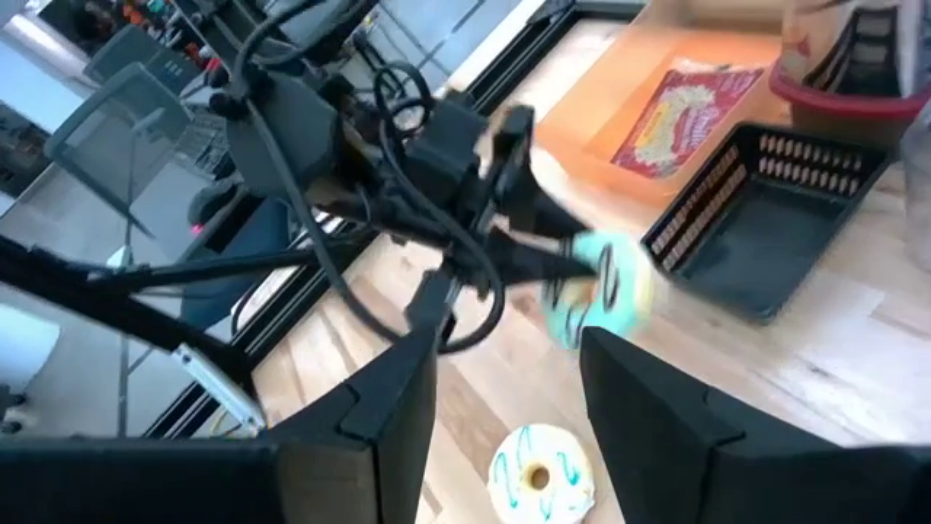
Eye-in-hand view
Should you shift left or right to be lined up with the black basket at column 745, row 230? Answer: Right
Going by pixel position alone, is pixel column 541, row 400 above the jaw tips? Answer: No
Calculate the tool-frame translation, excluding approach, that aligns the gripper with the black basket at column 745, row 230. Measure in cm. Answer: Right 22.9 cm, then down 5.9 cm
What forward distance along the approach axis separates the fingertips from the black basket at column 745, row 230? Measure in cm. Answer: 29.4 cm
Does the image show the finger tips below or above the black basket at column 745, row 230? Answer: Below
